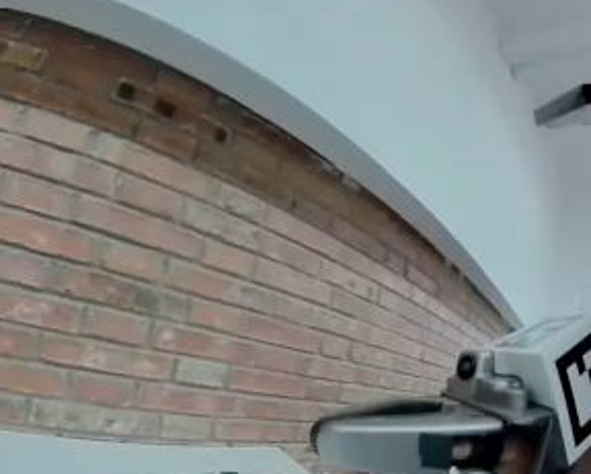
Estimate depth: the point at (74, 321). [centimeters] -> 40.9 centimeters
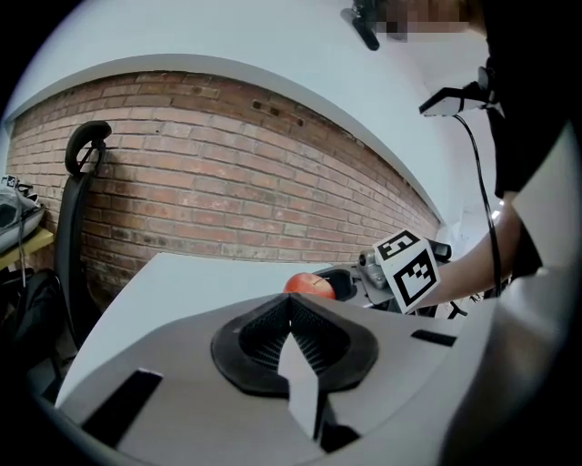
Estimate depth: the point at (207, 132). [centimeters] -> 38.6 centimeters
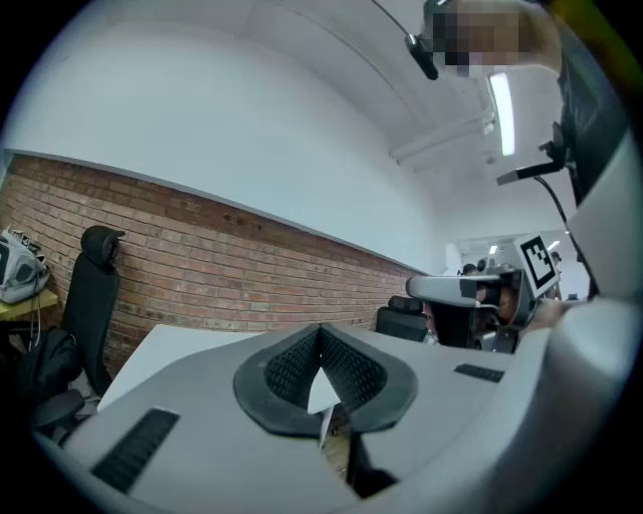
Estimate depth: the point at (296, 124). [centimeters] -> 84.8 centimeters
